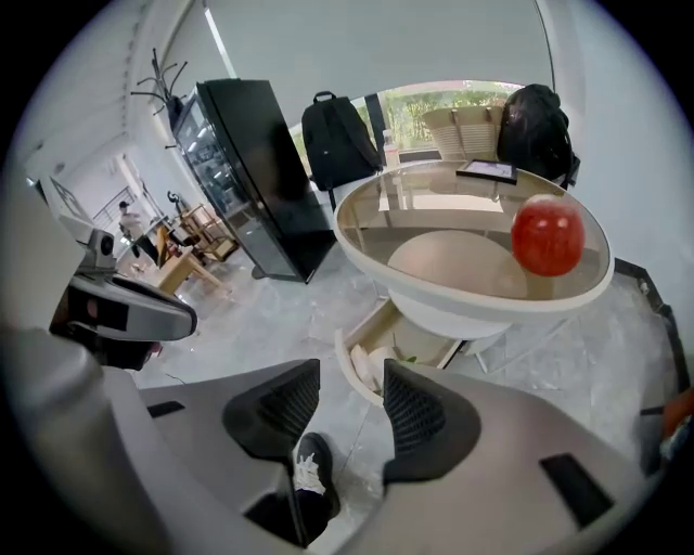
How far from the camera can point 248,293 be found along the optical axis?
115.2cm

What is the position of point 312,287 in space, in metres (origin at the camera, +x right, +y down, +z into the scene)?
(-0.216, 0.045, 0.961)

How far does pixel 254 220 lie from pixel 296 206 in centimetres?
24.8

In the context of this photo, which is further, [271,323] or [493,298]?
[271,323]

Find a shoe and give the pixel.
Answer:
(310,466)

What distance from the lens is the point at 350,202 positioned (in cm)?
41.1

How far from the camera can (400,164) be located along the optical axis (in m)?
0.871

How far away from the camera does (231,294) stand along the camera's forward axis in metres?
1.239

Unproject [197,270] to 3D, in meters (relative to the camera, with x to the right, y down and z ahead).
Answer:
(-1.214, -0.078, 1.050)

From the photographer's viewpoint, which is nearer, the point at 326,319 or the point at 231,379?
the point at 231,379

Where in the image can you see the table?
[477, 296]

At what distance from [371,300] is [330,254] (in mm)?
532

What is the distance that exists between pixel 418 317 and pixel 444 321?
70 mm

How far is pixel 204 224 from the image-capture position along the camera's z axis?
1.796 metres

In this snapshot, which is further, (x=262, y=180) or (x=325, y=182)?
(x=325, y=182)

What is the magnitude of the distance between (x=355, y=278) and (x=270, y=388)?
0.853 meters

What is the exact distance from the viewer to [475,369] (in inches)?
17.52

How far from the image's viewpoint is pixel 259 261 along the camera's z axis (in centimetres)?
103.3

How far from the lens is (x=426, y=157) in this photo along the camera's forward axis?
80.9cm
